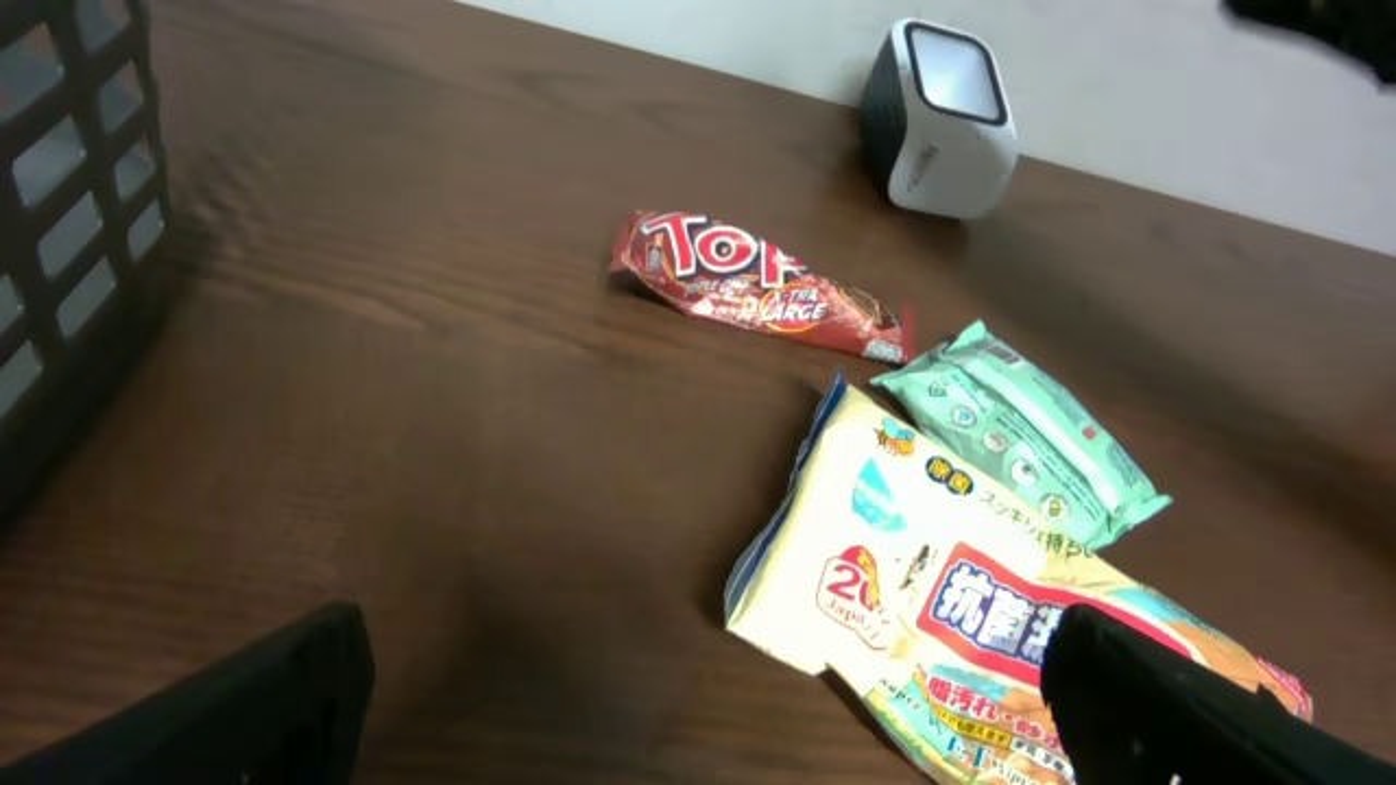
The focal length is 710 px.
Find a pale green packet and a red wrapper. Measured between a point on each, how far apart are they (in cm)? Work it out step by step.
Pale green packet: at (987, 402), depth ≈ 32.4 cm
Red wrapper: at (729, 280), depth ≈ 33.4 cm
Difference across the image ≈ 13.1 cm
Depth difference = 33.4 − 32.4 = 1.0 cm
Straight-line distance = √(difference across the image² + depth difference²) = √(13.1² + 1.0²) = 13.1 cm
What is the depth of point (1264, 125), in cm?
62.5
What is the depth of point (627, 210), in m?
0.39
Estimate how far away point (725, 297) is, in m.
0.34
